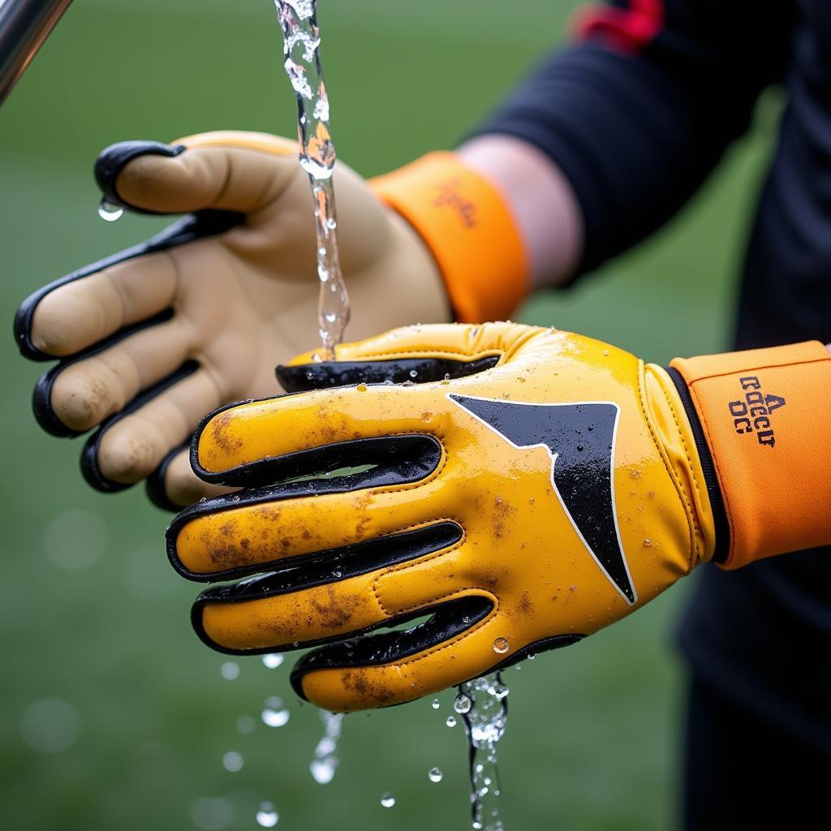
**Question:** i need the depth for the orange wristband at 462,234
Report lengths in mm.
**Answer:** Roughly 698 millimeters from the viewpoint.

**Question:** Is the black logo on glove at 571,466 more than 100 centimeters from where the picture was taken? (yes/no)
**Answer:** No.

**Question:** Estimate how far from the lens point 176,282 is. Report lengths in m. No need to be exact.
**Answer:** I'd estimate 0.62 meters.

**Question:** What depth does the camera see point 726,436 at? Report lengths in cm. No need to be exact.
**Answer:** Estimated at 54 centimeters.

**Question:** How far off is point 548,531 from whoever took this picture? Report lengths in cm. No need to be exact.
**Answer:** Close to 53 centimeters.

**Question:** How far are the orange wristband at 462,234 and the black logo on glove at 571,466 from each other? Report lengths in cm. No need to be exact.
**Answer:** It's about 20 centimeters.

